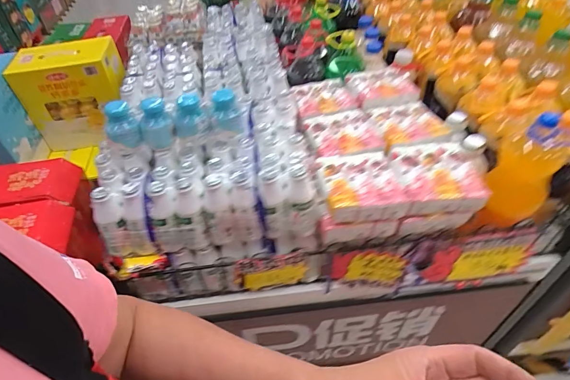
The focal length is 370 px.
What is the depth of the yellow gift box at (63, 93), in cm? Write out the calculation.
Edges: (3, 76), (124, 76)
Actual span ≈ 36.0 cm
Span in pixels = 124 − 3 = 121 px
Depth = focal length × actual span ÷ span in pixels = 370 × 36.0 ÷ 121 = 110.1 cm
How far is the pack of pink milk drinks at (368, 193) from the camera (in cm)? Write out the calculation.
Edges: (326, 206), (409, 197)
Actual span ≈ 15.7 cm
Span in pixels = √((409 − 326)² + (206 − 197)²) = 83 px
Depth = focal length × actual span ÷ span in pixels = 370 × 15.7 ÷ 83 = 70.0 cm
